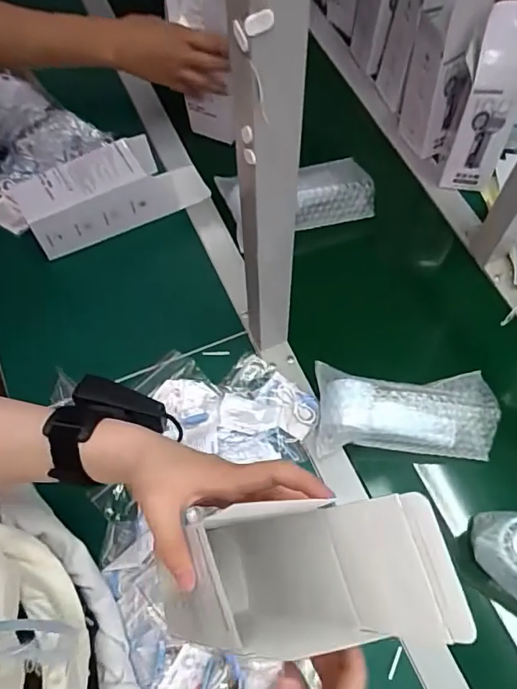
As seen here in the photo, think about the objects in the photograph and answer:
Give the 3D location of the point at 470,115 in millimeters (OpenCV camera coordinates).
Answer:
(280, -293, 670)

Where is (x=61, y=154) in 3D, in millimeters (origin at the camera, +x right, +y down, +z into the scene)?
(-281, -268, 786)

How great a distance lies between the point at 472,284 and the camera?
88.7 cm

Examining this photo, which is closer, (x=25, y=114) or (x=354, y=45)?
(x=25, y=114)

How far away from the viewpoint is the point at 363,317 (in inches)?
41.23

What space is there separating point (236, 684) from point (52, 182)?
2.059ft

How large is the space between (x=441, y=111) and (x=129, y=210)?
45.8cm

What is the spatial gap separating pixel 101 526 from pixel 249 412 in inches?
8.25

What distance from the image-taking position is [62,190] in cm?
68.8

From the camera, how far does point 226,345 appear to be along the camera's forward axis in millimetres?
654

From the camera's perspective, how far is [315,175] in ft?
2.413

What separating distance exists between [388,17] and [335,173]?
0.289 meters

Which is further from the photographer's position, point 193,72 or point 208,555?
point 193,72

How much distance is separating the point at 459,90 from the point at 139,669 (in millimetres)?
806

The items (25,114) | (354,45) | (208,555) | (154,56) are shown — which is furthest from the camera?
(354,45)

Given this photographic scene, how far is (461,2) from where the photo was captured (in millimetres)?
615

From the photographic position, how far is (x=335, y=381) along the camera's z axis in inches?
22.61

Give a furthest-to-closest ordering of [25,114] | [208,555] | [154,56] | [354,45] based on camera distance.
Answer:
1. [354,45]
2. [25,114]
3. [154,56]
4. [208,555]

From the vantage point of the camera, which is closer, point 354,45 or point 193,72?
point 193,72

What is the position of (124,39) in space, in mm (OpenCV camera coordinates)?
(-157, -358, 661)

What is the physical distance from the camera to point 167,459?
1.045ft

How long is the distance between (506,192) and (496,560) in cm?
42.8

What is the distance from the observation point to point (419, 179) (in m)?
0.824
